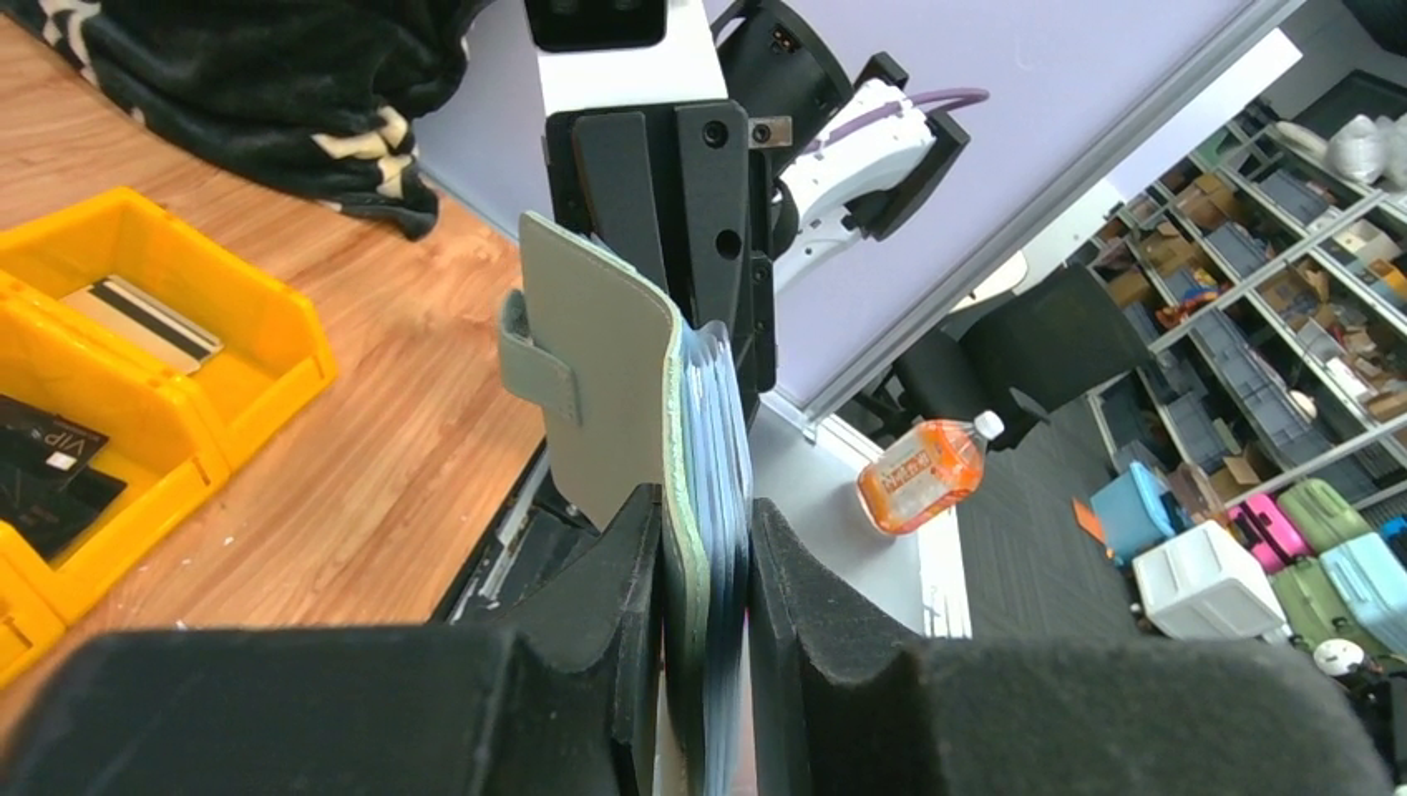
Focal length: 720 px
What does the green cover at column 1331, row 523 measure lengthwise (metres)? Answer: 0.33 m
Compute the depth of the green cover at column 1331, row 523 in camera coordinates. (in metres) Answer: 3.29 m
